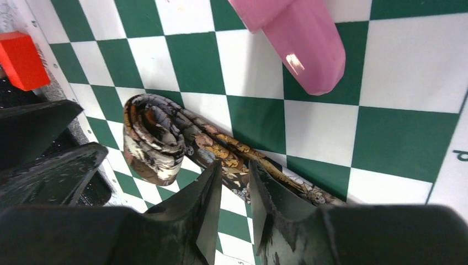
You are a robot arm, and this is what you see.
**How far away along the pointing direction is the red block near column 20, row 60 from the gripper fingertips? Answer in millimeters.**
119

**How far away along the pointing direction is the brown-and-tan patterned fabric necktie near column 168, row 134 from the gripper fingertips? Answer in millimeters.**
20

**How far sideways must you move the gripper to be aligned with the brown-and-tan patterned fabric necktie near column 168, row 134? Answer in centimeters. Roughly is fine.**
4 to the left

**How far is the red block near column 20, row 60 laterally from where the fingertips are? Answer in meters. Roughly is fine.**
0.21 to the left

